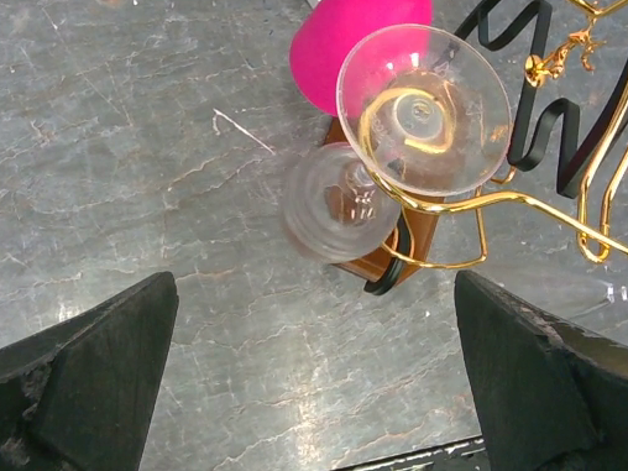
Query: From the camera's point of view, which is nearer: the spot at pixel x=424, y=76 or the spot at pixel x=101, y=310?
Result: The spot at pixel x=101, y=310, I think.
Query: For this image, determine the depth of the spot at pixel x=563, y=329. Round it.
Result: 10 cm, roughly.
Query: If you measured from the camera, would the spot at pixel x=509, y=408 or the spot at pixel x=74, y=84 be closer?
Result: The spot at pixel x=509, y=408 is closest.
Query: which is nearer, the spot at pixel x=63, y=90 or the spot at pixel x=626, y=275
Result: That's the spot at pixel x=63, y=90.
